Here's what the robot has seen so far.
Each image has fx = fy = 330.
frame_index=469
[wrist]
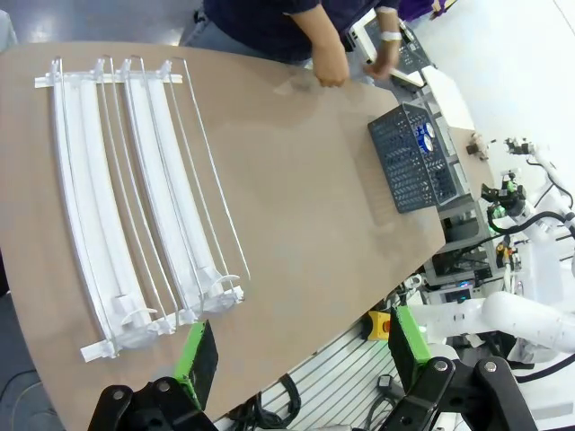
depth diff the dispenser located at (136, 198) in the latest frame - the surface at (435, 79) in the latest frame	-1919 millimetres
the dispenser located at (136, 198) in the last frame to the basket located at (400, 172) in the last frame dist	668 millimetres
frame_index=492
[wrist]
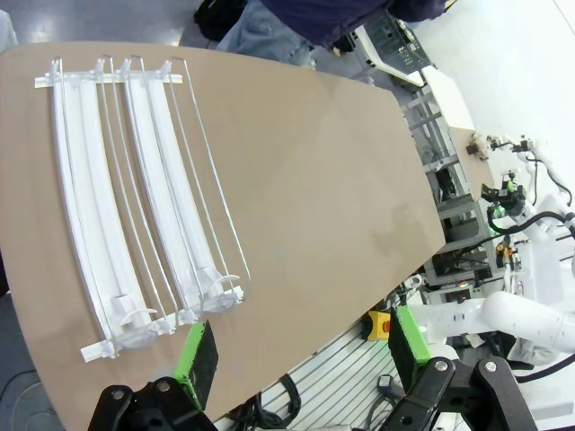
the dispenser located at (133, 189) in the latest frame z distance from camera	403 millimetres
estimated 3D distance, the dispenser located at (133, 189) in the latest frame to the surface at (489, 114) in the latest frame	4120 millimetres
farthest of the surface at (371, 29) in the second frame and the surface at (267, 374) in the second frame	The surface at (371, 29) in the second frame
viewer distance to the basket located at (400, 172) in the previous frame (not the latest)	830 millimetres
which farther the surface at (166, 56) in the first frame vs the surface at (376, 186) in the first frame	The surface at (376, 186) in the first frame
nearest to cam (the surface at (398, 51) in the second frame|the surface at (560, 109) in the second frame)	The surface at (398, 51) in the second frame
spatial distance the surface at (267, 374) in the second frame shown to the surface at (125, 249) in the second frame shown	285 millimetres
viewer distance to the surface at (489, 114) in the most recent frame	3287 millimetres
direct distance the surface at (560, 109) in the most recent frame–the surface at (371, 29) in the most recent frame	3147 millimetres
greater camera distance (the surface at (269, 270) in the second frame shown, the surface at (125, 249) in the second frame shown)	The surface at (269, 270) in the second frame shown
